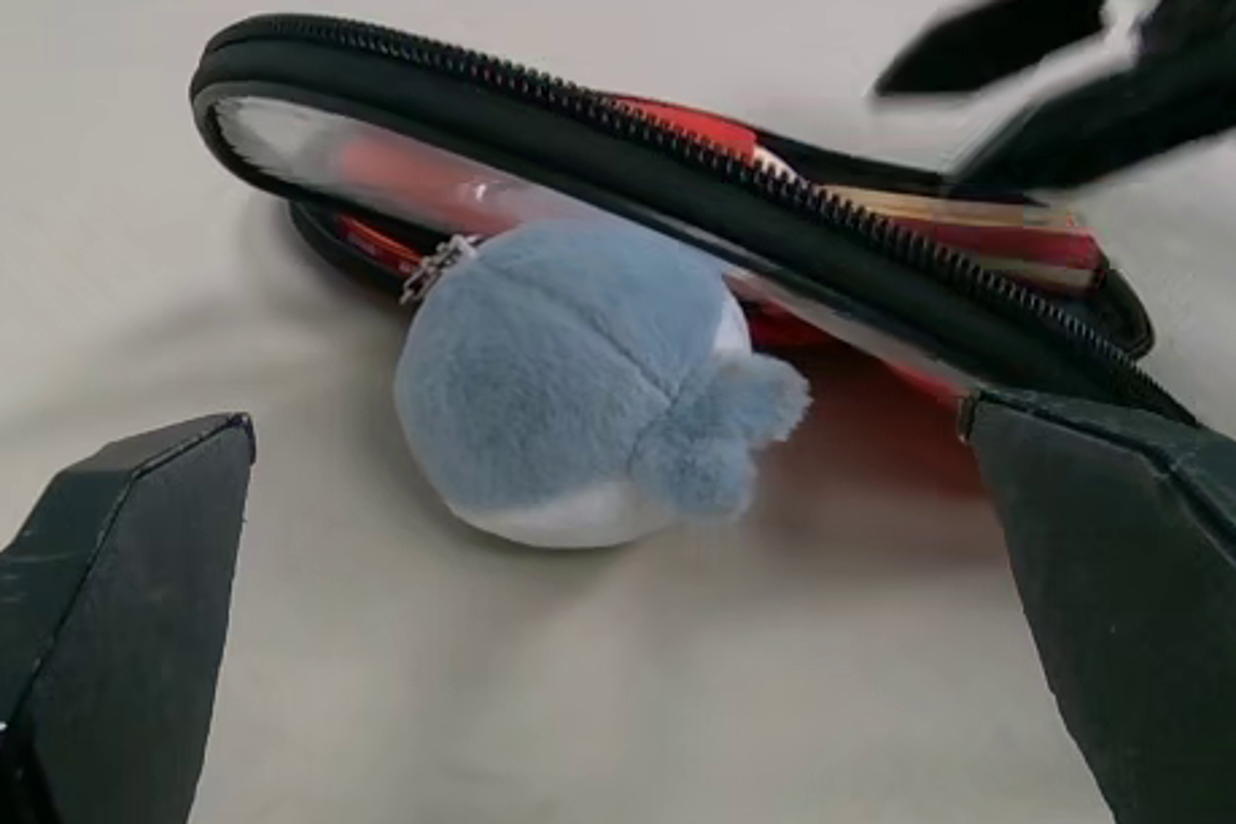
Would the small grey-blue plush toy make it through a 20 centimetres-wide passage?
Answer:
yes
